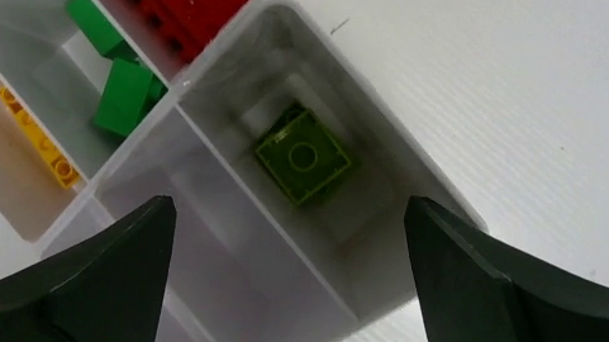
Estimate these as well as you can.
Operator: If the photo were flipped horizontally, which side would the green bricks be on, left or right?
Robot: Right.
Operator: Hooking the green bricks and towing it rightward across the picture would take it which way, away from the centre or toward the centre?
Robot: Toward the centre.
